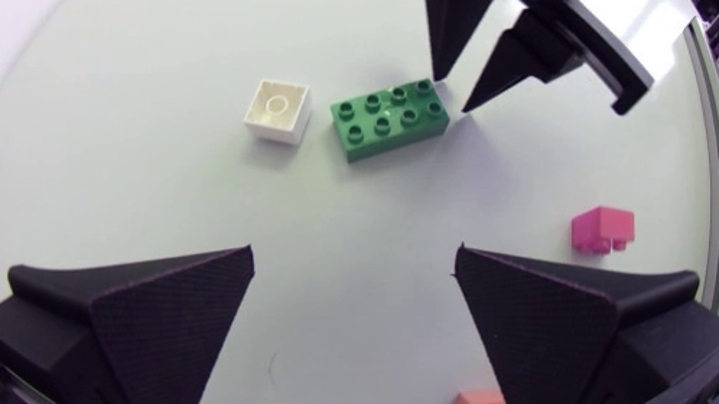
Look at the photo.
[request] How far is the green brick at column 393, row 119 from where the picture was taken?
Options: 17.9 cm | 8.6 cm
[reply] 17.9 cm
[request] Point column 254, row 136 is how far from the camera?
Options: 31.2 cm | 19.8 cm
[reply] 19.8 cm
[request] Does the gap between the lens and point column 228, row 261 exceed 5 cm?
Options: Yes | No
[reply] Yes
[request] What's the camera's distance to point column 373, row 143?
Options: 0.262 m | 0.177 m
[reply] 0.177 m
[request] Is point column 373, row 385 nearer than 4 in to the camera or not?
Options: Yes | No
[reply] No
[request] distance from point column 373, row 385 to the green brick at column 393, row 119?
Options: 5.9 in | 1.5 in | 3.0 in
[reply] 5.9 in
